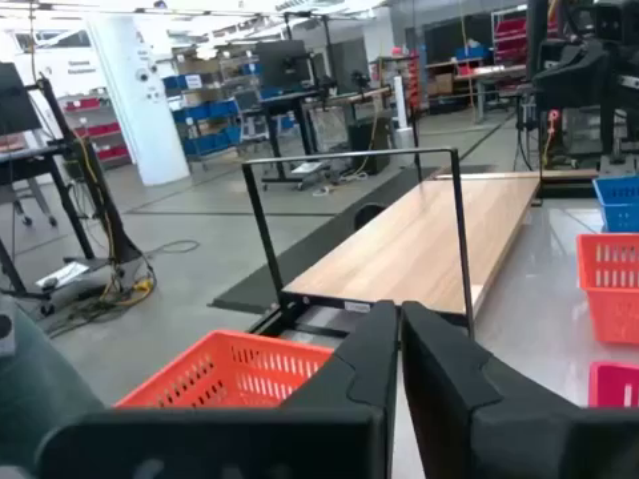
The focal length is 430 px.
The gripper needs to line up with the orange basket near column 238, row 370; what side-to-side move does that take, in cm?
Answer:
11.2 to the left
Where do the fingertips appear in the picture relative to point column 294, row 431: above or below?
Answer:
above
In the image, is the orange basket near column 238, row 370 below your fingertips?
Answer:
yes
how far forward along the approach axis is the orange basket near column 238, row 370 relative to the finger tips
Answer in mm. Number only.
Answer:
207
